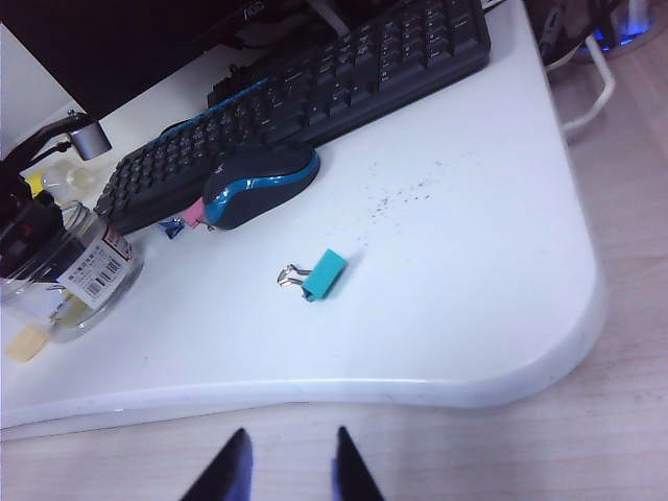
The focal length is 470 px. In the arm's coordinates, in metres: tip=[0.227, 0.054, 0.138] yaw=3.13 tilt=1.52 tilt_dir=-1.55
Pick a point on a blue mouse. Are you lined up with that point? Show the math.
Blue mouse: at (258, 177)
Where the gripper would land if lowered vertically: below the image
Gap right in the image ≈ -0.082 m
Gap up in the image ≈ 0.248 m
Image right, in the arm's axes = (cos(yaw), sin(yaw)) = (cos(3.13), sin(3.13)) = (-1.000, 0.012)
Image up, in the arm's axes = (-sin(yaw), cos(yaw)) = (-0.012, -1.000)
Move = gap right × image right + gap up × image up = -0.082 × (-1.000, 0.012) + 0.248 × (-0.012, -1.000) = (0.079, -0.249) m
Target = tip + move = (0.227, 0.054) + (0.079, -0.249) = (0.306, -0.195) m
Distance to move = √(0.079² + (-0.249)²) = 0.261 m
Lined up (within 0.02 m)? 0.261 ≥ 0.02, so no
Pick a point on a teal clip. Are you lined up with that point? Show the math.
Teal clip: at (324, 276)
Where the gripper would land if lowered vertically: below the image
Gap right in the image ≈ -0.036 m
Gap up in the image ≈ 0.135 m
Image right, in the arm's axes = (cos(yaw), sin(yaw)) = (cos(3.13), sin(3.13)) = (-1.000, 0.012)
Image up, in the arm's axes = (-sin(yaw), cos(yaw)) = (-0.012, -1.000)
Move = gap right × image right + gap up × image up = -0.036 × (-1.000, 0.012) + 0.135 × (-0.012, -1.000) = (0.034, -0.135) m
Target = tip + move = (0.227, 0.054) + (0.034, -0.135) = (0.261, -0.081) m
Distance to move = √(0.034² + (-0.135)²) = 0.139 m
Lined up (within 0.02 m)? 0.139 ≥ 0.02, so no
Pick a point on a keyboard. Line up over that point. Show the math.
Keyboard: at (425, 44)
Where the gripper would land if lowered vertically: below the image
Gap right in the image ≈ 0.059 m
Gap up in the image ≈ 0.322 m
Image right, in the arm's axes = (cos(yaw), sin(yaw)) = (cos(3.13), sin(3.13)) = (-1.000, 0.012)
Image up, in the arm's axes = (-sin(yaw), cos(yaw)) = (-0.012, -1.000)
Move = gap right × image right + gap up × image up = 0.059 × (-1.000, 0.012) + 0.322 × (-0.012, -1.000) = (-0.063, -0.321) m
Target = tip + move = (0.227, 0.054) + (-0.063, -0.321) = (0.164, -0.267) m
Distance to move = √((-0.063)² + (-0.321)²) = 0.327 m
Lined up before moving (within 0.02 m)? 0.327 ≥ 0.02, so no
